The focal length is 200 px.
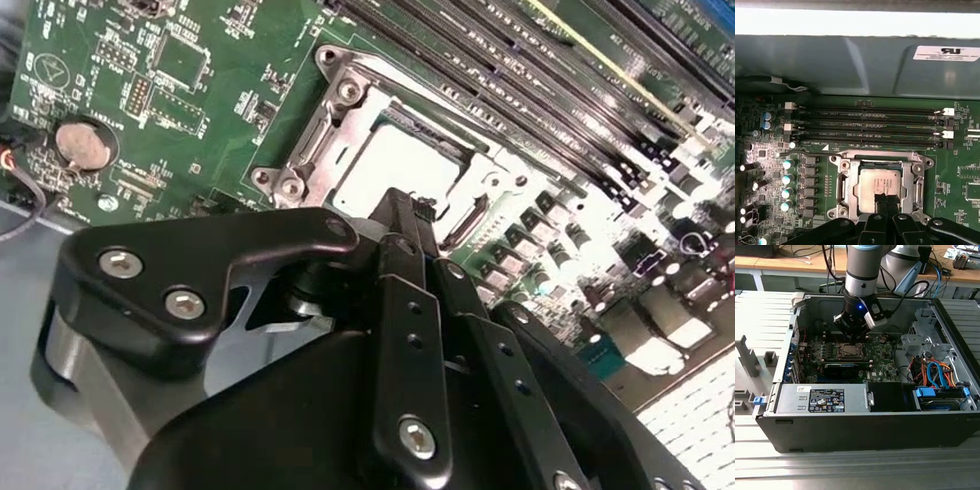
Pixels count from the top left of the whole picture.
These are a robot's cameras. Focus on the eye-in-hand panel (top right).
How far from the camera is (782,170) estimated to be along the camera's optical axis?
21.1 cm

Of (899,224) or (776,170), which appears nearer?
(899,224)

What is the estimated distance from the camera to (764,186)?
213 millimetres

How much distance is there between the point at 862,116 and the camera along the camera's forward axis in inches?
7.91

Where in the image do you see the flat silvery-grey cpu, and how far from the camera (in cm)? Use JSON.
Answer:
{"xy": [876, 182], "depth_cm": 19.0}

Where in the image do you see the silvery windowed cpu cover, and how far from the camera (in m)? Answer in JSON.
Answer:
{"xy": [847, 185], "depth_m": 0.195}

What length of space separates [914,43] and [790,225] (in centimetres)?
20.7

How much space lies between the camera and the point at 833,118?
20.5cm

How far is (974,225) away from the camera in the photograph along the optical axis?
18.5 centimetres

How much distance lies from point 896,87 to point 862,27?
11.3cm

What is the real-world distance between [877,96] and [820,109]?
5.8 cm

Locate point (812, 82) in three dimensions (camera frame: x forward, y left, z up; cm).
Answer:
(18.0, 3.9, 3.5)

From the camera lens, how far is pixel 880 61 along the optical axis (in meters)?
0.10

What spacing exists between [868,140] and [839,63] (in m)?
0.10

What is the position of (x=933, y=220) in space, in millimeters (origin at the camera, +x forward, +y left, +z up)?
(103, -40, -52)

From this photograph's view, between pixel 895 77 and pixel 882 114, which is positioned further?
pixel 882 114

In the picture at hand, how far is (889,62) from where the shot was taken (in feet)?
0.35

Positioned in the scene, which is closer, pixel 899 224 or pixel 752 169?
pixel 899 224

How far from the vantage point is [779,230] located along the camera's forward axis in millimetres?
209
